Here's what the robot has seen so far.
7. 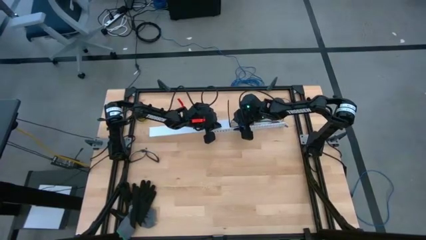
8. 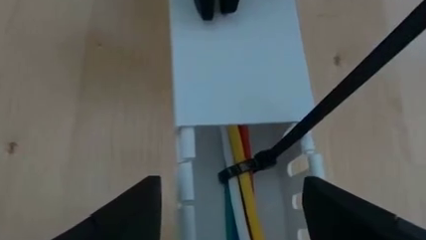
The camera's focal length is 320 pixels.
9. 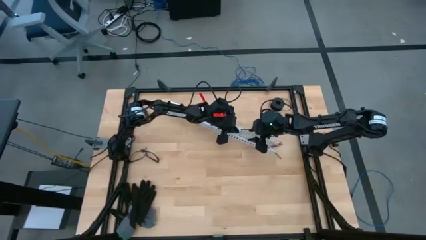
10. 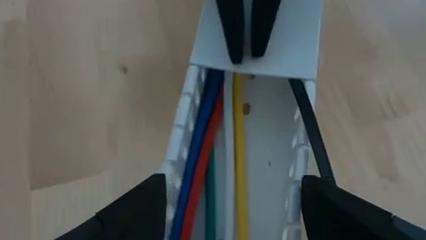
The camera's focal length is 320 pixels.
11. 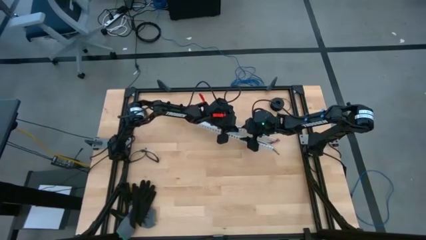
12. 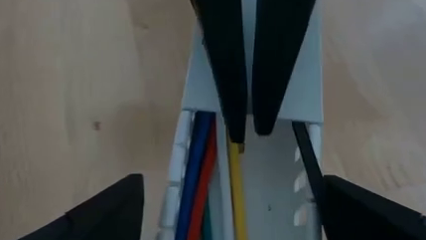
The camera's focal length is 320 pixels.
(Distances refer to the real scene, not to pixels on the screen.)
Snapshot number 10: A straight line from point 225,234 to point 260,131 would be 53 millimeters long.
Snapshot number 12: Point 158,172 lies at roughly 157 millimeters from the camera.
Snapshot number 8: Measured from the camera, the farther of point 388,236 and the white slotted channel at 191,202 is the white slotted channel at 191,202.
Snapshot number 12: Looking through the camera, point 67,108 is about 173 millimeters away.
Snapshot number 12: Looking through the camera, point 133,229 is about 92 millimeters away.
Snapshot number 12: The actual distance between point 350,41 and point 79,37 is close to 161 millimeters.
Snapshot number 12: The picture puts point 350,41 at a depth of 194 millimeters.
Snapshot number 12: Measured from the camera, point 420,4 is 207 millimeters away.
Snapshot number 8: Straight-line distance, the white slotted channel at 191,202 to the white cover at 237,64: 52 millimeters.
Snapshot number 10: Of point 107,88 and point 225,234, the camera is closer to point 225,234.
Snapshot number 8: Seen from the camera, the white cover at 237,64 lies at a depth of 119 millimeters.
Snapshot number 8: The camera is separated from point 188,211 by 103 millimeters.
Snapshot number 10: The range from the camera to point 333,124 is 171 millimeters.
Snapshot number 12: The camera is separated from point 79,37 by 196 millimeters.
